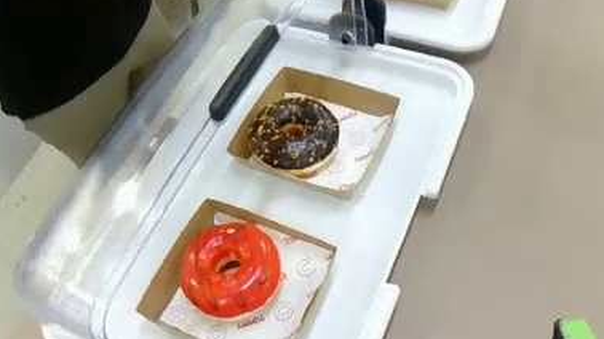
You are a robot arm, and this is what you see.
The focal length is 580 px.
A gripper closing on the red glazed donut near x=230, y=272 needs an opening of about 8.8 cm.
